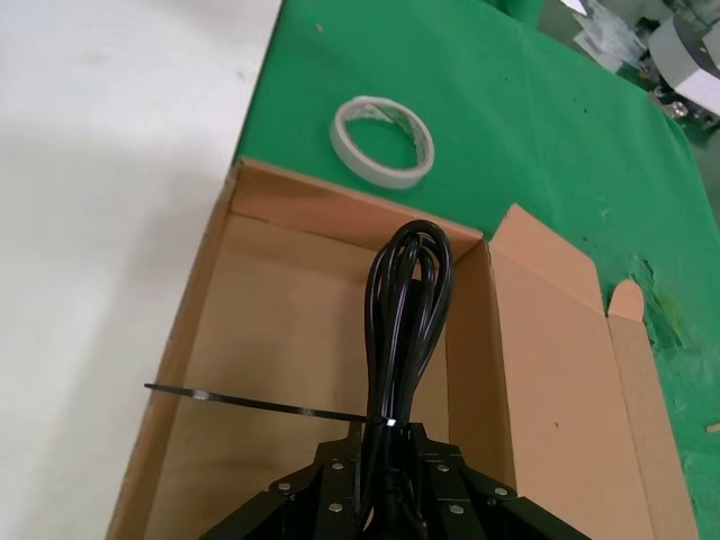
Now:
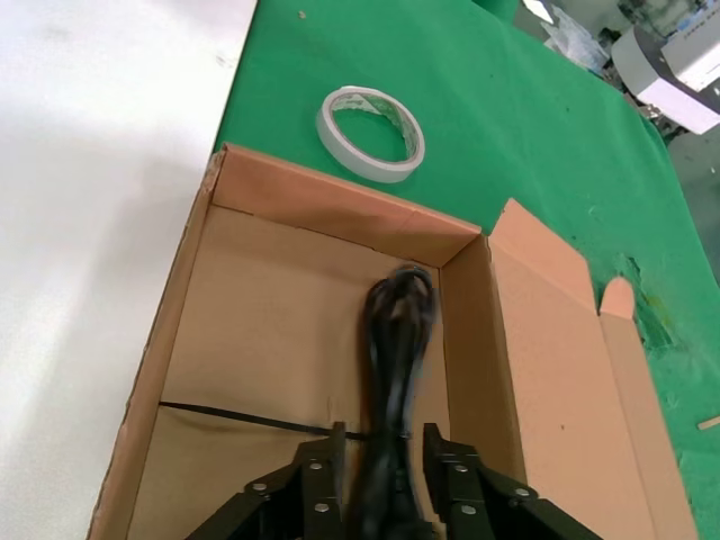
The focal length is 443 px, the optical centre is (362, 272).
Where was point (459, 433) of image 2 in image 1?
[457, 427]
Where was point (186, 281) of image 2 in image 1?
[205, 283]
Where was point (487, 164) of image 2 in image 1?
[498, 169]
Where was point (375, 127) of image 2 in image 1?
[386, 135]
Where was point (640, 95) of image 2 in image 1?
[678, 87]
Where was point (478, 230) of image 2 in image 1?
[480, 235]
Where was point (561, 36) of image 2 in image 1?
[595, 28]
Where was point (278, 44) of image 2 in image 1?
[295, 57]
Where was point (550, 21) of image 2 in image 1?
[584, 13]
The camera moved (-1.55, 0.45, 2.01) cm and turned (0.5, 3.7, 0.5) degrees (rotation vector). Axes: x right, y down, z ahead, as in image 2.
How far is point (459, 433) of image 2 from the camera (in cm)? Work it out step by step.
Match in image 1: (457, 427)
Lens distortion: small
Without the rotation = (457, 427) rotated by (-0.5, -3.7, -0.5) degrees = (429, 429)
Parallax in x = 429 − 459 = -30 px
Pixels from centre = 429 − 362 = 67 px
Depth = (focal length × move right − pixels from centre × move ahead) / parallax = (443 × (-1.55) − 67 × 2.01) / (-30) = (-686.65 − 134.67) / (-30) = -821.32 / (-30) = 27.4 cm
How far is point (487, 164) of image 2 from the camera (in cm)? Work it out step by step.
Match in image 1: (498, 169)
Lens distortion: small
Without the rotation = (498, 169) rotated by (-0.5, -3.7, -0.5) degrees = (466, 174)
Parallax in x = 466 − 487 = -21 px
Pixels from centre = 466 − 362 = 104 px
Depth = (focal length × move right − pixels from centre × move ahead) / parallax = (443 × (-1.55) − 104 × 2.01) / (-21) = (-686.65 − 209.04) / (-21) = -895.69 / (-21) = 42.7 cm
